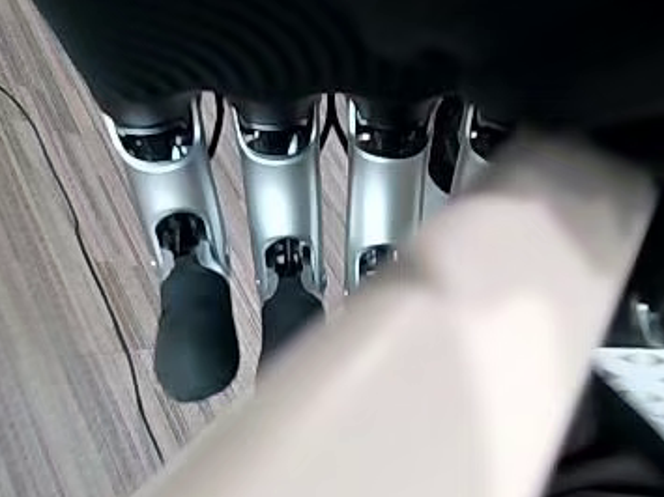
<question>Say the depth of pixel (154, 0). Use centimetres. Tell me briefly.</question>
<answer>From the viewpoint of this photo, pixel (154, 0) is 6.8 centimetres away.</answer>
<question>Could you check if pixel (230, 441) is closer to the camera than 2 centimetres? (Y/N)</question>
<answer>N</answer>
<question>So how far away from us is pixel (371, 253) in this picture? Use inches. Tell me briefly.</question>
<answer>The distance from the camera to pixel (371, 253) is 5.5 inches.</answer>
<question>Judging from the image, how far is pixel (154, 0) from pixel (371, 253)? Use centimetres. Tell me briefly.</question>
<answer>The estimated distance from pixel (371, 253) to pixel (154, 0) is 8.2 centimetres.</answer>
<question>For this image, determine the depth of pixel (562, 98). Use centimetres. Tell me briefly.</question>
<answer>The range from the camera to pixel (562, 98) is 6.3 centimetres.</answer>
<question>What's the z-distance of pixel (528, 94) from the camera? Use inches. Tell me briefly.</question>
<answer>Pixel (528, 94) lies at roughly 2.5 inches from the camera.</answer>
